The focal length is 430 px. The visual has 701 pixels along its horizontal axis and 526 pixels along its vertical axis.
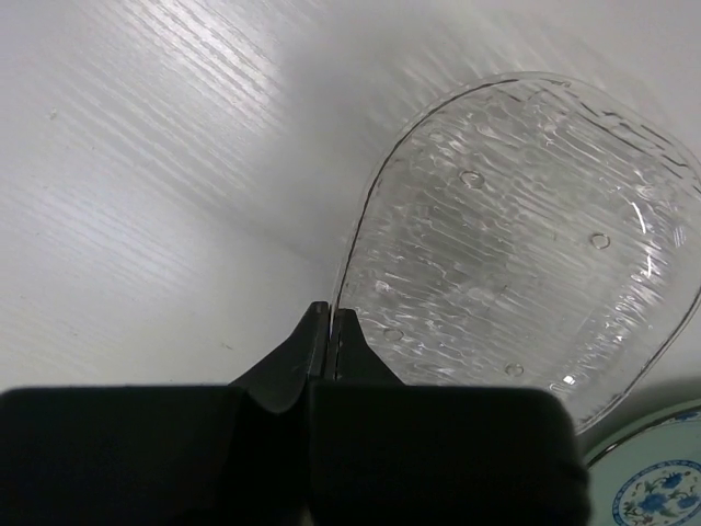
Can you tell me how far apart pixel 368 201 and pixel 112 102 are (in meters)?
0.09

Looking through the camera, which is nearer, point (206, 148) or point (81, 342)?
point (206, 148)

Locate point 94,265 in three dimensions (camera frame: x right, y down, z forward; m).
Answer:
(-0.095, 0.000, 0.159)

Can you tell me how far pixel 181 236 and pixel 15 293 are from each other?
6.8cm

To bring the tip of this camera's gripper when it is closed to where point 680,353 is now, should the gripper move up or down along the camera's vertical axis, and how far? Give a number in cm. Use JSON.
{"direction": "down", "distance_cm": 2.3}

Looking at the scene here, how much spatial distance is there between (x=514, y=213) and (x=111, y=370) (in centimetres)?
17.3

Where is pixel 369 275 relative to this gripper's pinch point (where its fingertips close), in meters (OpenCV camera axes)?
(0.013, -0.013, 0.017)

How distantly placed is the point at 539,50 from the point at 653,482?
8.78 inches

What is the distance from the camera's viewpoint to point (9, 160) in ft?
0.47

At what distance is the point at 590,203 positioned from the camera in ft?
0.53

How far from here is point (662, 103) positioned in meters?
0.15

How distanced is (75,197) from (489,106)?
0.485 feet

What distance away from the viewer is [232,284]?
0.17 metres

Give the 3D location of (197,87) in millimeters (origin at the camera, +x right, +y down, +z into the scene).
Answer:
(-50, -59, 140)

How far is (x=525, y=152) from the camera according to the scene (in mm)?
153

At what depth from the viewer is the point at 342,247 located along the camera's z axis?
16.4cm

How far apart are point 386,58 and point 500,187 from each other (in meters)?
0.06

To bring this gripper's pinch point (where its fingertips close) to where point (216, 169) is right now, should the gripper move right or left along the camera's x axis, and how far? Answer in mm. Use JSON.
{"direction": "left", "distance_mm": 41}

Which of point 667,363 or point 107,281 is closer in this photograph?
point 107,281

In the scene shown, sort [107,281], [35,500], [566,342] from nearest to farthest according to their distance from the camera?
1. [35,500]
2. [107,281]
3. [566,342]

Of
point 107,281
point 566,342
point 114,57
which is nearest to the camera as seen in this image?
point 114,57

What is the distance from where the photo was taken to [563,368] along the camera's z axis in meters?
0.19

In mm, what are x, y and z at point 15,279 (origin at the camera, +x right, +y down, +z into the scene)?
(-125, 5, 159)

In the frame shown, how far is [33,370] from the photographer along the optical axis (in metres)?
0.17

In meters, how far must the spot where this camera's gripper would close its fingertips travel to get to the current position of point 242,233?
0.04

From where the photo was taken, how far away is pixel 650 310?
0.18 metres

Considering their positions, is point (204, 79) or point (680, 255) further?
point (680, 255)
